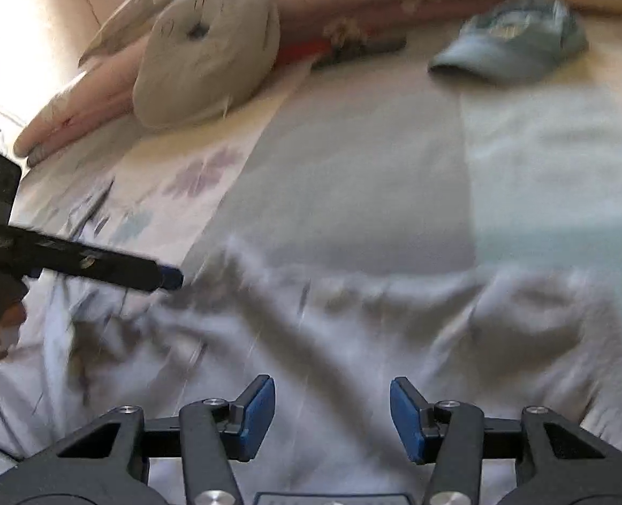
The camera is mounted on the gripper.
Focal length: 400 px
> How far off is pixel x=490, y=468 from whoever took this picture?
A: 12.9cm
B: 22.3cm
A
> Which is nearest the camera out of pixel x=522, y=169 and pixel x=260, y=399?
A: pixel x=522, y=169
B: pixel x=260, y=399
B
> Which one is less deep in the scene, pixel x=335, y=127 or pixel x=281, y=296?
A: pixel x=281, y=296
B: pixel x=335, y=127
A
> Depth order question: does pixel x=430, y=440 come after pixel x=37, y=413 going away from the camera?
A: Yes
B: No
B
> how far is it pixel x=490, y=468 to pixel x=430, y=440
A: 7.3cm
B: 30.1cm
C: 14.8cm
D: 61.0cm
A
